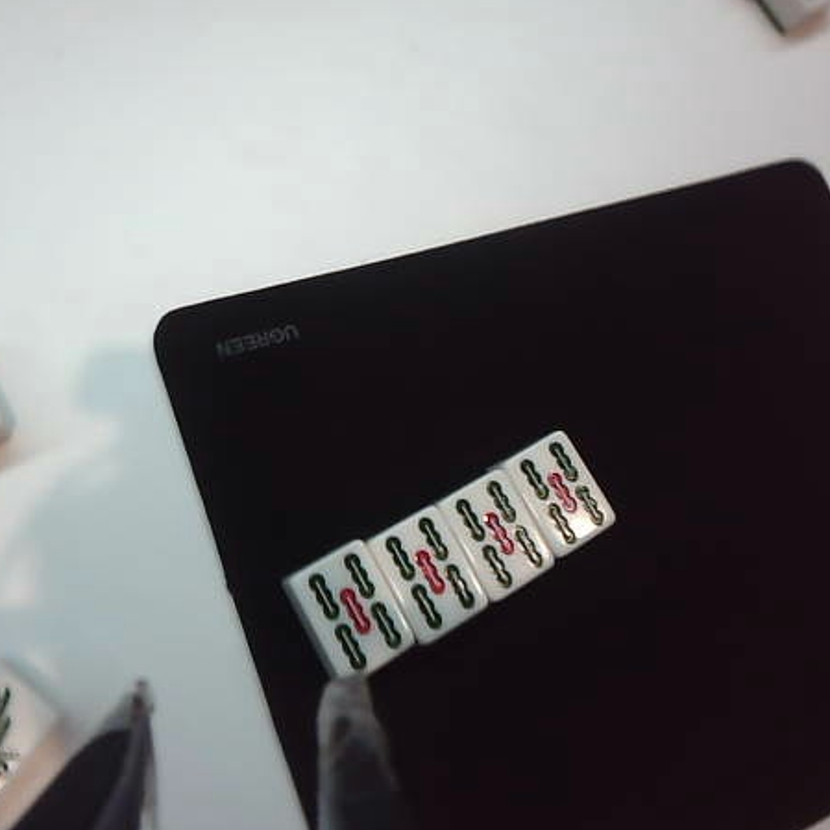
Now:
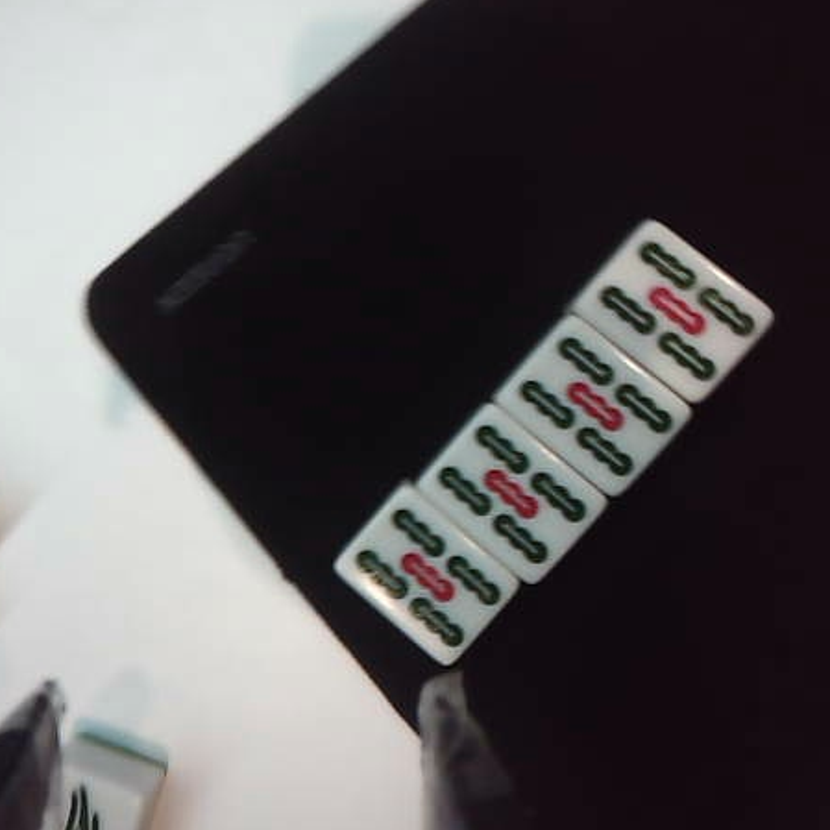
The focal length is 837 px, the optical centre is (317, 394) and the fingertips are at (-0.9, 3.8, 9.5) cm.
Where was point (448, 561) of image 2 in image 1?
[373, 604]
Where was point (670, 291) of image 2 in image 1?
[561, 478]
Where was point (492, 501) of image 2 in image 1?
[416, 573]
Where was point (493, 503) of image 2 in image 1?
[416, 574]
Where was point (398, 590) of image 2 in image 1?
[331, 613]
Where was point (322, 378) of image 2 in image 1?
[314, 448]
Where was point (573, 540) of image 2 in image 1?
[461, 621]
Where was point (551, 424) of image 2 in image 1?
[470, 534]
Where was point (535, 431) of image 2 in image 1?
[457, 535]
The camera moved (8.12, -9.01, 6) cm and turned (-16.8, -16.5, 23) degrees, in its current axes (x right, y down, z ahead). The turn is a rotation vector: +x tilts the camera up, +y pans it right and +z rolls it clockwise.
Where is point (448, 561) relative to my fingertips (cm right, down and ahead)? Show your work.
Match in image 1: (373, 604)
Lens distortion: small
Corrected for the turn = (373, 604) rotated by (16.8, 16.5, -23) degrees = (651, 275)
Parallax in y = 275 - 561 = -286 px
Pixels from centre = 275 - 394 = -119 px
Depth = (focal length × move down - pixels from centre × move ahead) / parallax = (837 × (-9.01) - (-119) × 6) / (-286) = (-7541.37 - (-714)) / (-286) = -6827.37 / (-286) = 23.9 cm
Right of the camera = (x - centre x) × depth / focal length = (448 - 317) × 23.9 / 837 = 3.7 cm
Down from the camera = (y - centre y) × depth / focal length = (561 - 394) × 23.9 / 837 = 4.8 cm
Offset = (right, down, depth) - fingertips = (3.7, 4.8, 23.9) - (-0.9, 3.8, 9.5) = (4.6, 1.0, 14.4) cm
If I closed now, would that point be between the fingertips? no
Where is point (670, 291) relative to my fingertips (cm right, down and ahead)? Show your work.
Match in image 1: (561, 478)
Lens distortion: small
Corrected for the turn = (561, 478) rotated by (16.8, 16.5, -23) degrees = (827, 53)
Parallax in y = 53 - 291 = -238 px
Pixels from centre = 53 - 394 = -341 px
Depth = (focal length × move down - pixels from centre × move ahead) / parallax = (837 × (-9.01) - (-341) × 6) / (-238) = (-7541.37 - (-2046)) / (-238) = -5495.37 / (-238) = 23.1 cm
Right of the camera = (x - centre x) × depth / focal length = (670 - 317) × 23.1 / 837 = 9.7 cm
Down from the camera = (y - centre y) × depth / focal length = (291 - 394) × 23.1 / 837 = -2.8 cm
Offset = (right, down, depth) - fingertips = (9.7, -2.8, 23.1) - (-0.9, 3.8, 9.5) = (10.6, -6.6, 13.6) cm
If I closed now, would that point be between the fingertips? no
